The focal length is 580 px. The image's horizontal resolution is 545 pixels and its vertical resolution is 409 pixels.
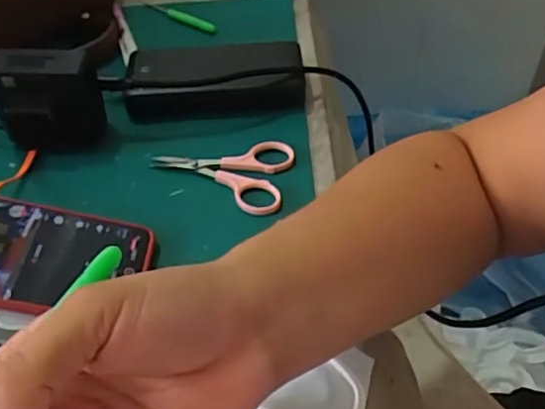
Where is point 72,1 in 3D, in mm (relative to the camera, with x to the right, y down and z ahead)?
(-186, -189, 539)

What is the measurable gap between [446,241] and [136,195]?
232 mm

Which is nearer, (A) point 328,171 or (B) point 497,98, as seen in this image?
(A) point 328,171

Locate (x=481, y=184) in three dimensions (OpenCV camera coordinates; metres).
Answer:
(0.119, -0.011, 0.337)

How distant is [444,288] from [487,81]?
1099mm

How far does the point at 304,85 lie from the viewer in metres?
0.505

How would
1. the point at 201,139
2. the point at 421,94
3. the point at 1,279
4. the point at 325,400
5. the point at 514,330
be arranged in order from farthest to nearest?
the point at 421,94 → the point at 514,330 → the point at 201,139 → the point at 1,279 → the point at 325,400

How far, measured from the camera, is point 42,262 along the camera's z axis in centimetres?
37.3

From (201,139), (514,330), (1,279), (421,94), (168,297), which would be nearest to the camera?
(168,297)

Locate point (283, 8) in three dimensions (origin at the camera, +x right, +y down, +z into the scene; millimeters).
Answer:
(12, -213, 634)

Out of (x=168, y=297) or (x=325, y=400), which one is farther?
(x=325, y=400)

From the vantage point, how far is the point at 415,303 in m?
0.323

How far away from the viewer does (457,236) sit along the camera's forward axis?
0.334m

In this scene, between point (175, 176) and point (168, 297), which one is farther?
point (175, 176)

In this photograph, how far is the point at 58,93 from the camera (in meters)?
0.444

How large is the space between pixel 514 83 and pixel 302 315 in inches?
51.74

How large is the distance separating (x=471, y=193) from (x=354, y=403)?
0.134m

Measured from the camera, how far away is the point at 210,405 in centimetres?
21.1

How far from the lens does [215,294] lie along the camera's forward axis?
0.690 feet

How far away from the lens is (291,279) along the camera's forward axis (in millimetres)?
235

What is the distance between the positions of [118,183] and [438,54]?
901 mm

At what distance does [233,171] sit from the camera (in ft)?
1.480

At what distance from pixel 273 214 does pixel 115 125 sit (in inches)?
7.00
